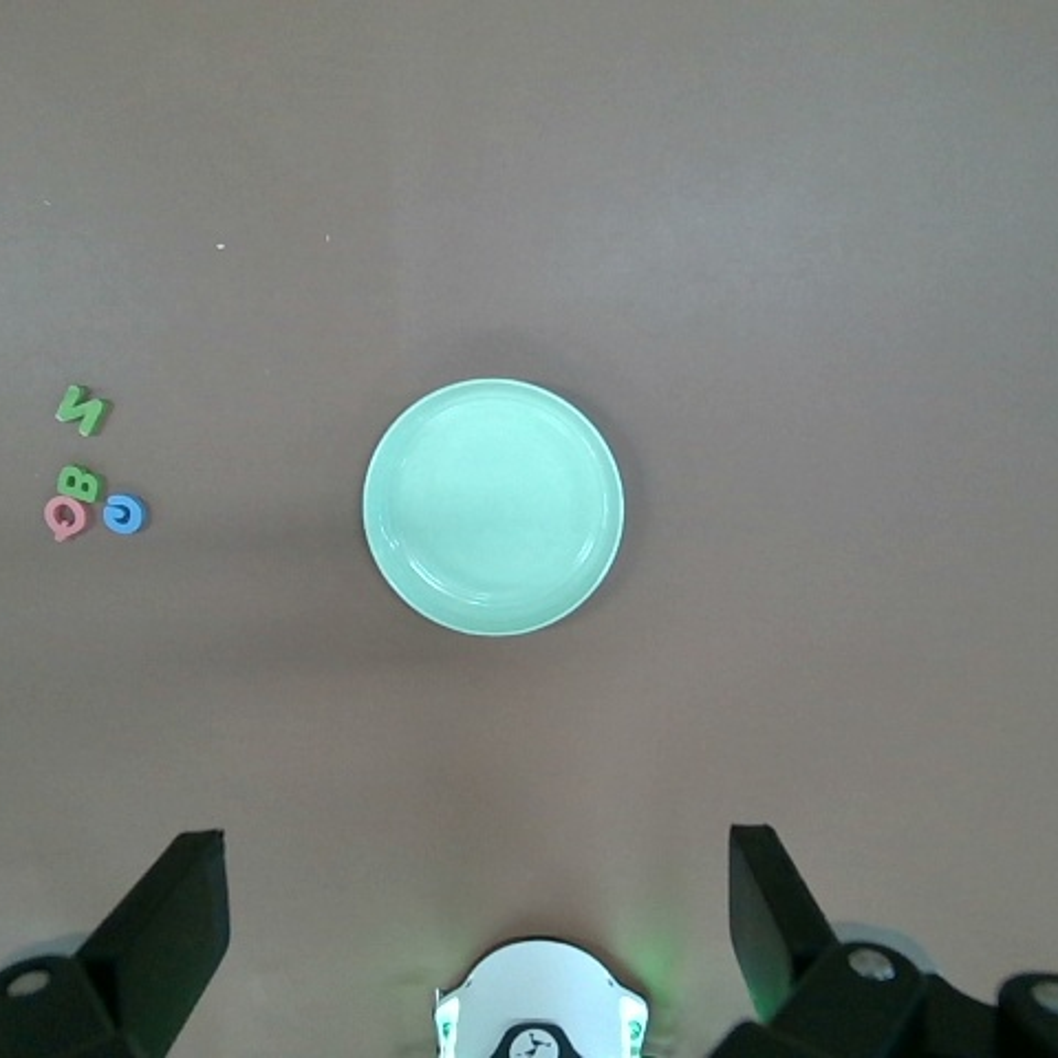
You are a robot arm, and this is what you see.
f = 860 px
viewer distance to the pale mint green plate: 26 in
width of the pale mint green plate in scene: 8 in
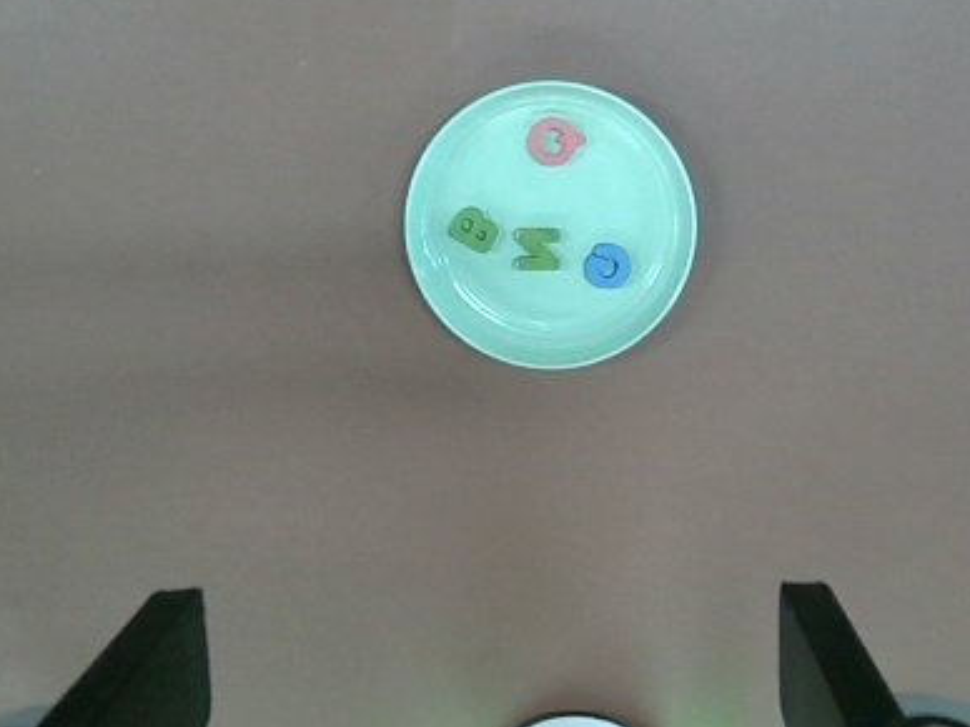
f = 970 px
viewer distance to the mint green plate: 27 in
width of the mint green plate in scene: 8 in
